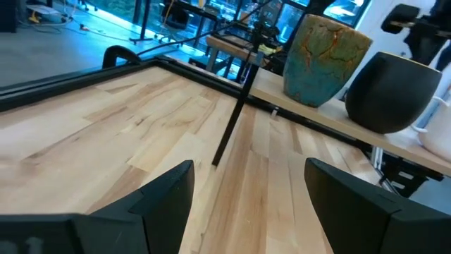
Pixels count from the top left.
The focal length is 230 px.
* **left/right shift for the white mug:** 31.1cm to the right
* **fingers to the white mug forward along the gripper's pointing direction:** 23.2cm
